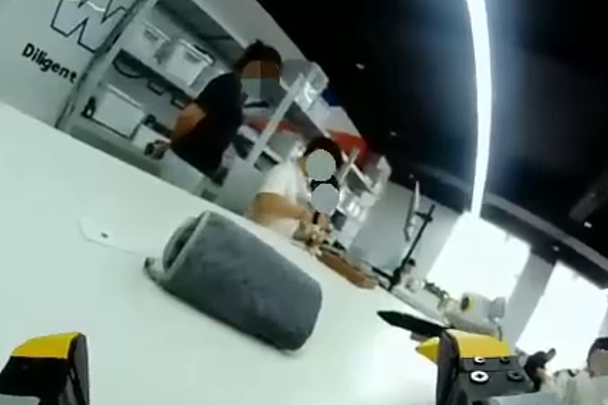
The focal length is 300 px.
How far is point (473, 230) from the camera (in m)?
4.520
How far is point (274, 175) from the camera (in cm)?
165.8
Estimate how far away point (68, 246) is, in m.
0.259
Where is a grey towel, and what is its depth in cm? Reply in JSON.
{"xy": [215, 267], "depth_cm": 31.4}
